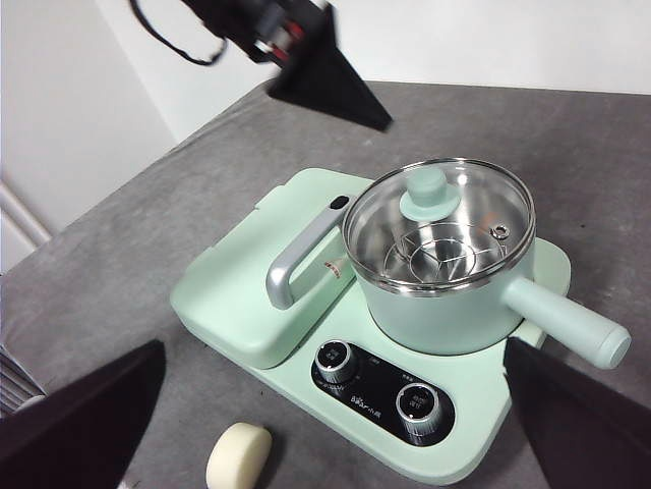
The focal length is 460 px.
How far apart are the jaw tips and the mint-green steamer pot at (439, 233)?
Roughly 29.1 cm
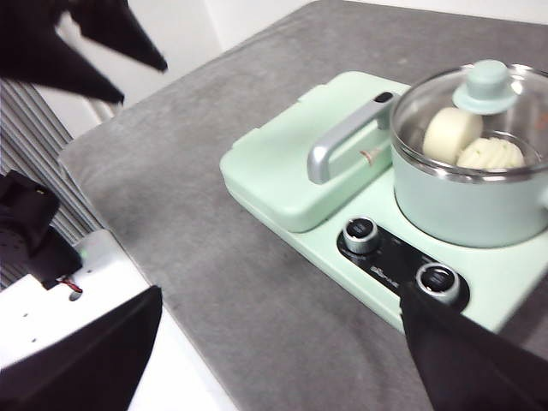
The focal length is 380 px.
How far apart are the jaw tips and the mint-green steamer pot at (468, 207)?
Roughly 25.2 cm
